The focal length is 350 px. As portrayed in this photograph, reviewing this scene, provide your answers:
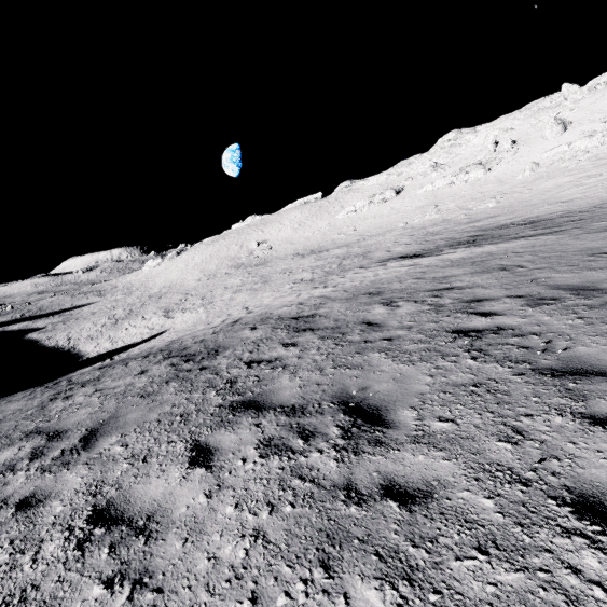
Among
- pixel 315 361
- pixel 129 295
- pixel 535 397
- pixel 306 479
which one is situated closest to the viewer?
pixel 306 479

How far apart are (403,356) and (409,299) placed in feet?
14.4

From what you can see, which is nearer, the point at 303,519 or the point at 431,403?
the point at 303,519

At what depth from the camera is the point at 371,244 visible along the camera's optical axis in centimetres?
4542

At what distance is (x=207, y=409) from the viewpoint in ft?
17.4

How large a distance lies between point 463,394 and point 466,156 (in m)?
70.4

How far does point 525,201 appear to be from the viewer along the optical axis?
125 ft

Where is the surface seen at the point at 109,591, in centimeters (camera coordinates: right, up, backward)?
(-142, -210, -249)

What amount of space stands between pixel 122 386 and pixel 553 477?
802cm

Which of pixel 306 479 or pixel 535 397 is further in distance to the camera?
pixel 535 397

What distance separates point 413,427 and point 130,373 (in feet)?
26.9

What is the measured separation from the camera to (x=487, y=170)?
5297 cm

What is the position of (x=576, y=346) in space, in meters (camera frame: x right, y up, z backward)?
(3.64, -0.57, -4.73)

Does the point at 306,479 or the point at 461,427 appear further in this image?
the point at 461,427

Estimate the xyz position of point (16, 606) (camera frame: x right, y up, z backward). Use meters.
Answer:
(-2.15, -2.26, -2.54)

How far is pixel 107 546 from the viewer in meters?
2.93

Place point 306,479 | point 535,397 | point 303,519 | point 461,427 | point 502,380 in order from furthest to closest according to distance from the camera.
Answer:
point 502,380 → point 535,397 → point 461,427 → point 306,479 → point 303,519

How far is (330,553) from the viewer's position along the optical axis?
2.44 meters

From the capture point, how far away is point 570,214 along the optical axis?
24412mm

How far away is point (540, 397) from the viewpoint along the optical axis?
3711mm

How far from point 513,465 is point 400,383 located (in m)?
1.91

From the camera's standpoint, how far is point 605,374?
3890 mm

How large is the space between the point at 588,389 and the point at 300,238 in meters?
65.4
